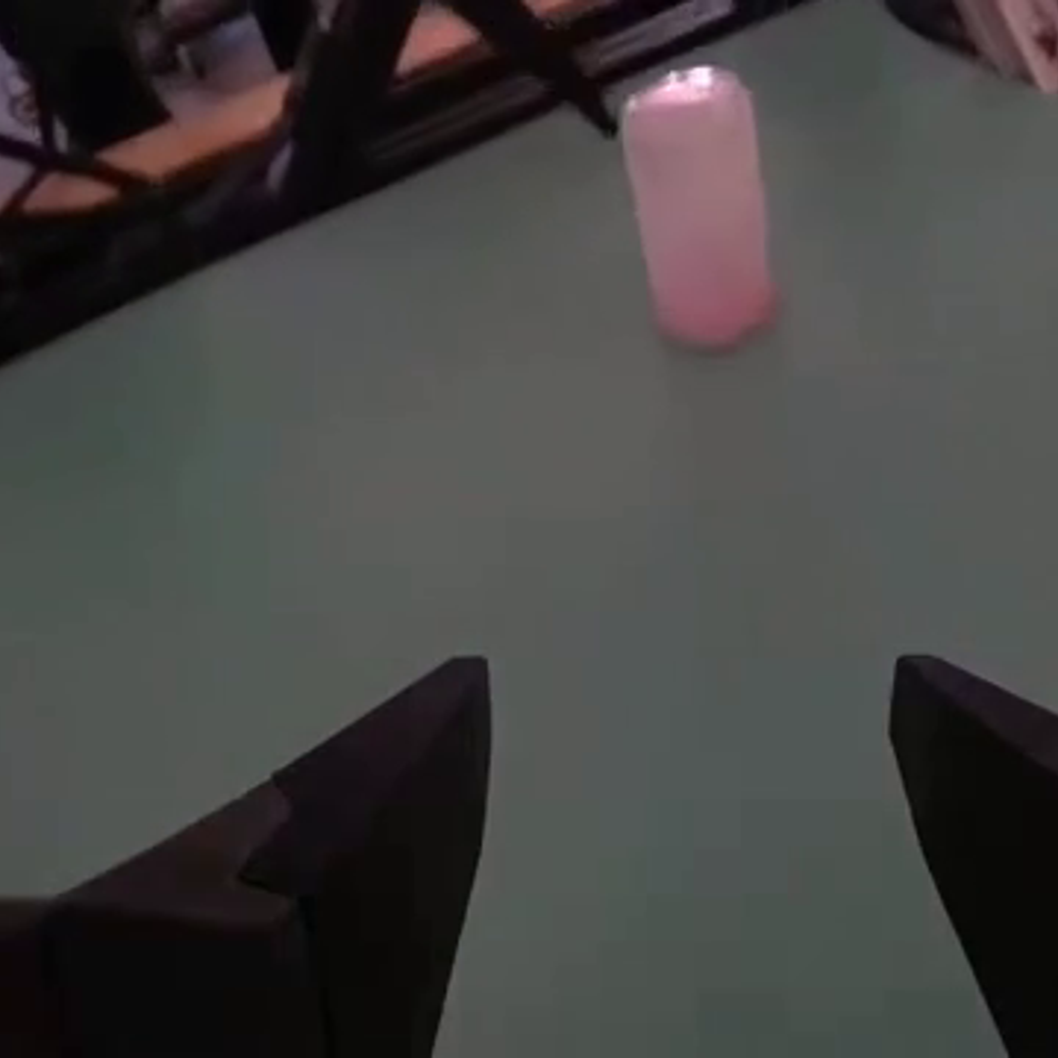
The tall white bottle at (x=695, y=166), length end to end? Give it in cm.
I'd put the tall white bottle at (x=695, y=166) at 7.3cm.
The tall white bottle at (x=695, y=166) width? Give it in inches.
1.3in, roughly.
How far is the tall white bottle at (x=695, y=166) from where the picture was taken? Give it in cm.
24.6cm.
